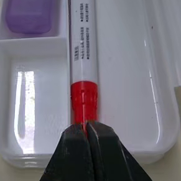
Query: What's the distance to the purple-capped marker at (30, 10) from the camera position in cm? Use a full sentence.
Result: The purple-capped marker at (30, 10) lies at roughly 13.3 cm from the camera.
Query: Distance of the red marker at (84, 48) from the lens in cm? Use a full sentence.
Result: From the lens, the red marker at (84, 48) is about 13.1 cm away.
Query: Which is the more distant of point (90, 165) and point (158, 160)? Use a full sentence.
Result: Looking at point (90, 165) and point (158, 160), the one further back is point (158, 160).
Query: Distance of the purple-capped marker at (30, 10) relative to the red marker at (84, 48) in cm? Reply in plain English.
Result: Straight-line distance, the red marker at (84, 48) to the purple-capped marker at (30, 10): 3.6 cm.
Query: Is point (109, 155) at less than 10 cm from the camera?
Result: Yes
